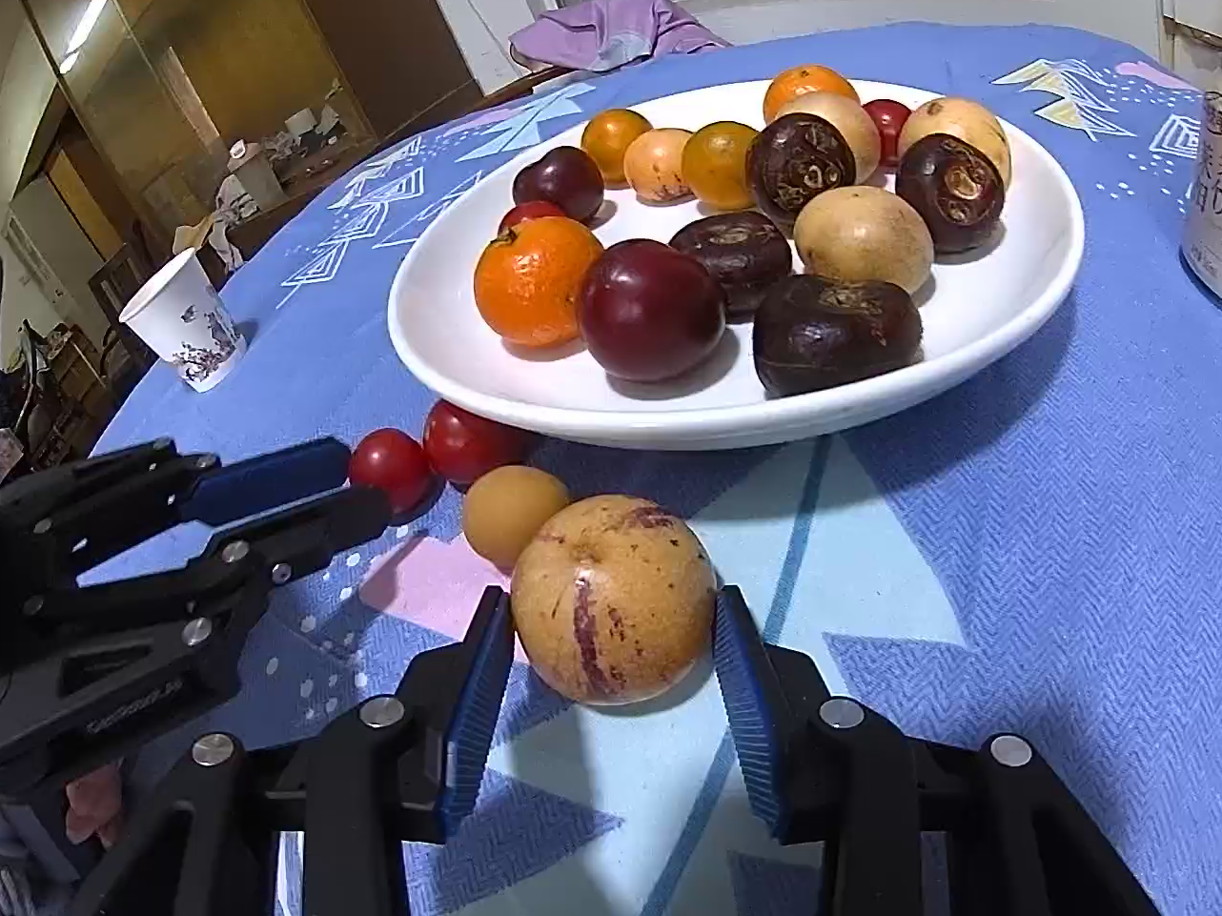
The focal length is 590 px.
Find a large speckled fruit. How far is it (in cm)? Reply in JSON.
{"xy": [613, 588], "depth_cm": 10.6}
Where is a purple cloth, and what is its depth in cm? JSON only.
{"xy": [602, 33], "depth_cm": 87.8}
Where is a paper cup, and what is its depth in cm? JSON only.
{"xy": [179, 317], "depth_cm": 29.7}
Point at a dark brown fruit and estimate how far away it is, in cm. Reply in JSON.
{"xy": [820, 335], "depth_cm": 12.6}
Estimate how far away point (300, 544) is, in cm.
13.4
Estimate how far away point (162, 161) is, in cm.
129.0
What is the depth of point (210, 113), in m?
1.249
